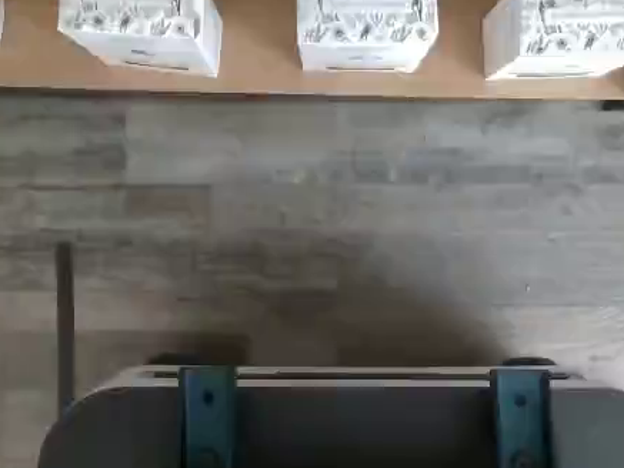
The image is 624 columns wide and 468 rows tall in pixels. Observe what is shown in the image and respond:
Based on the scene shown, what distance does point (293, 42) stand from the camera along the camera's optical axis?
92.5cm

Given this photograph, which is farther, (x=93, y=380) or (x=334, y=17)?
(x=93, y=380)

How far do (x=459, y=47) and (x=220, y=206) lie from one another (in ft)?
1.057

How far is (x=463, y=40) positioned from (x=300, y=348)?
1.290ft

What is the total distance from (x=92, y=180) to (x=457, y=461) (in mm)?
545

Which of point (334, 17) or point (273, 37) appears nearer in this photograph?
point (334, 17)

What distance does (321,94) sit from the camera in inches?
36.64

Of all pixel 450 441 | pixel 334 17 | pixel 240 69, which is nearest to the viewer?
pixel 450 441

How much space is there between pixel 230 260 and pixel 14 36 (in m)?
0.339

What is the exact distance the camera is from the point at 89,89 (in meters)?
0.923

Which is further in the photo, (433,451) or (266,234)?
(266,234)

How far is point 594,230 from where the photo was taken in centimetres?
98.5

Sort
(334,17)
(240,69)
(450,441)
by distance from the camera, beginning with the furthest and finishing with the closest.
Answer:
(240,69) → (334,17) → (450,441)

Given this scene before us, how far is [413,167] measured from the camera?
986mm

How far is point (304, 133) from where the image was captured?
3.237 ft

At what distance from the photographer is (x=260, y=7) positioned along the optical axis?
3.069 feet

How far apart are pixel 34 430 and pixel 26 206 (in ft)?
0.854

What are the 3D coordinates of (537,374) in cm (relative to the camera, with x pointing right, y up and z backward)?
(16.7, -10.4, -64.4)

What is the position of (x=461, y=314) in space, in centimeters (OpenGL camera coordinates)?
(17.2, -9.2, -99.2)

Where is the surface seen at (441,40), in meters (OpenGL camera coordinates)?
(0.143, 0.213, -0.943)

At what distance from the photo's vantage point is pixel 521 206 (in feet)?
3.234

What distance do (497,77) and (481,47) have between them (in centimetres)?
4.3

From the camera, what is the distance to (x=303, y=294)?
0.994 meters
